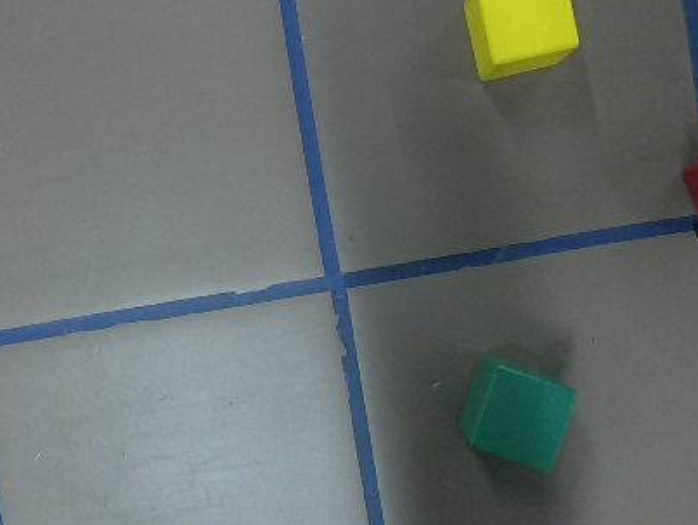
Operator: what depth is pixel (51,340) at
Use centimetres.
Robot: 50.1
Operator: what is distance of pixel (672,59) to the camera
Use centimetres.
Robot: 49.9
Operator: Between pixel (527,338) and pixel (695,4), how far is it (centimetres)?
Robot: 22.9
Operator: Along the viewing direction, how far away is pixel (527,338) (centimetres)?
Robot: 50.3
